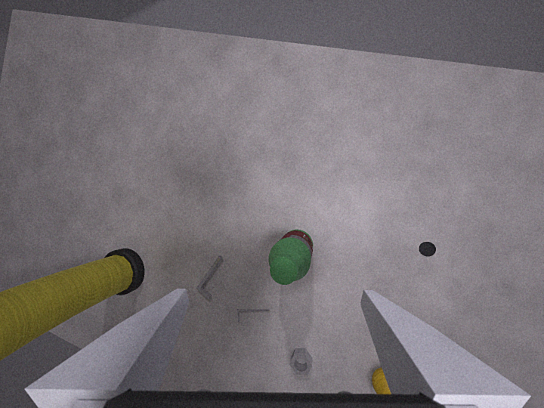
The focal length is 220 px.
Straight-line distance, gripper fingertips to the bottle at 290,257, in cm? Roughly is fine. Approximately 13 cm.
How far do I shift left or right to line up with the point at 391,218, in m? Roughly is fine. Right: 0.18 m.
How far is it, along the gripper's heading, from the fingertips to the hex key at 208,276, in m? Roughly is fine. Approximately 0.23 m.
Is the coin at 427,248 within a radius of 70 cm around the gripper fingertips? Yes.
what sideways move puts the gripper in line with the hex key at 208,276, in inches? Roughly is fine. Left: 5 in.
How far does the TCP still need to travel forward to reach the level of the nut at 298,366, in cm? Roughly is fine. Approximately 15 cm.
